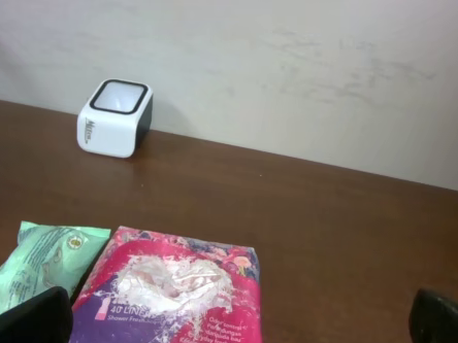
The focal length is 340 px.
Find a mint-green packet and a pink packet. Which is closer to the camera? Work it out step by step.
Mint-green packet: pixel (50, 259), depth ≈ 26.7 cm
Pink packet: pixel (167, 308), depth ≈ 21.8 cm
Depths: 21.8 < 26.7
Closer to the camera: pink packet
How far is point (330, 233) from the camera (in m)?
0.434
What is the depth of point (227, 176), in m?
0.523
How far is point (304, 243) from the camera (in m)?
0.408
